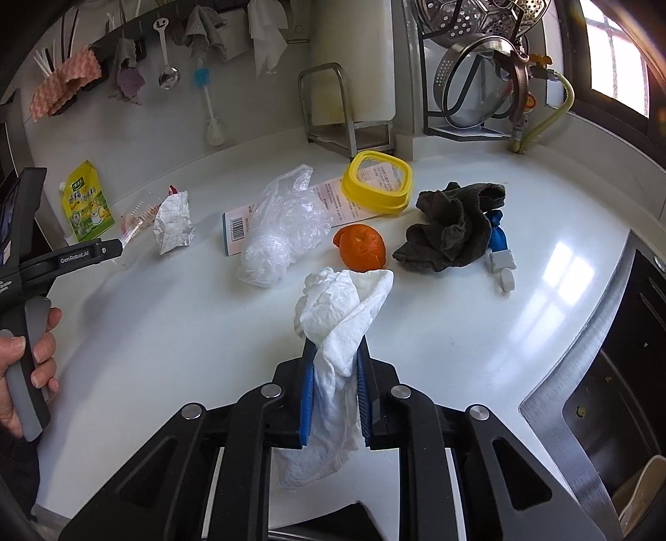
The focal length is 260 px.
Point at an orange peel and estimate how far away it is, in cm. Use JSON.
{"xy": [362, 246], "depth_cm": 17.9}
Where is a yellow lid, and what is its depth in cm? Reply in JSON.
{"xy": [376, 181], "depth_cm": 23.9}
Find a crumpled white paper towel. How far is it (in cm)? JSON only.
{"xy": [339, 316], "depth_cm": 11.6}
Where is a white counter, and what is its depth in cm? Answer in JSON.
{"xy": [166, 332], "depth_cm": 17.3}
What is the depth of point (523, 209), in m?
0.239
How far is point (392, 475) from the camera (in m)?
0.094
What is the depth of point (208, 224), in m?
0.291
